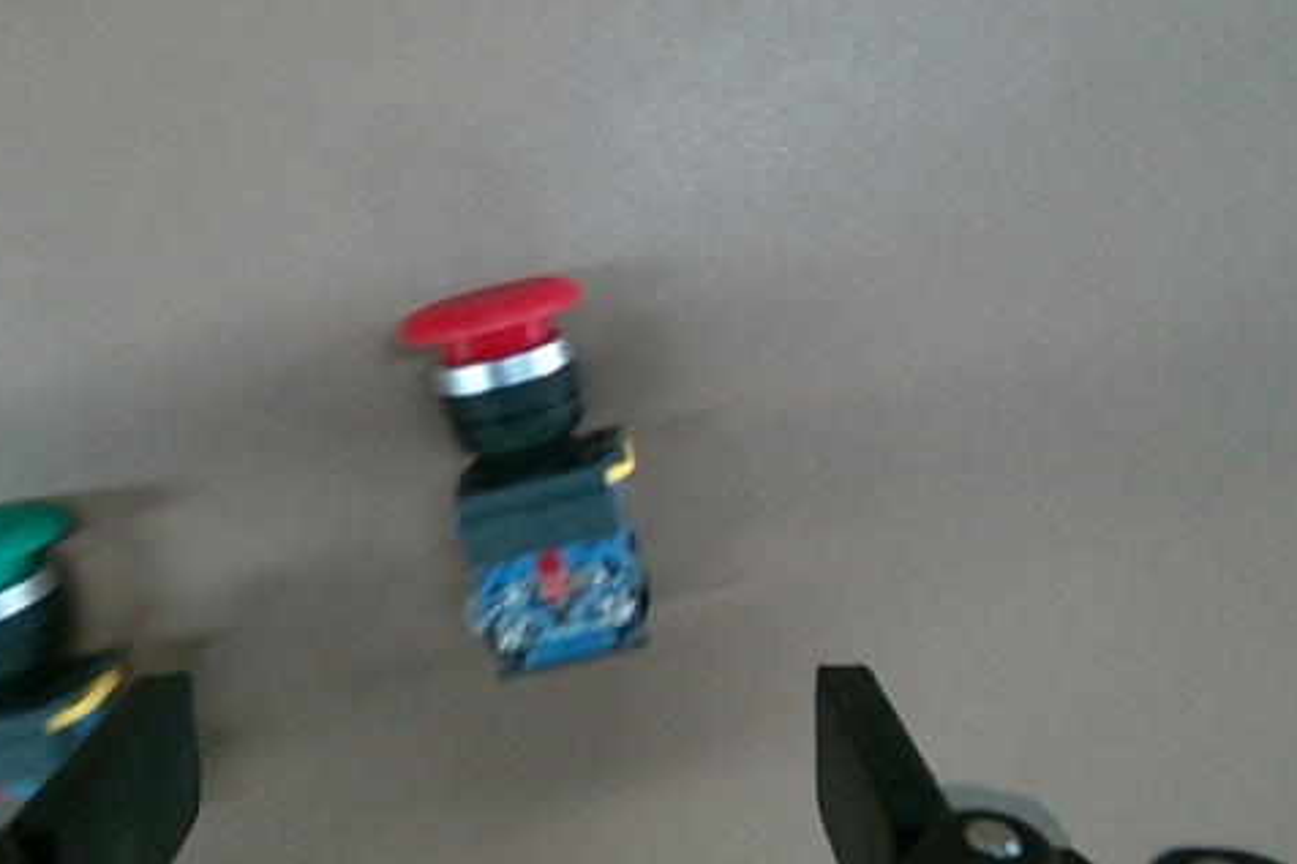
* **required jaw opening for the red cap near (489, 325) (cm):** 1.5
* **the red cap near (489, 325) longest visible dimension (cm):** 3.6
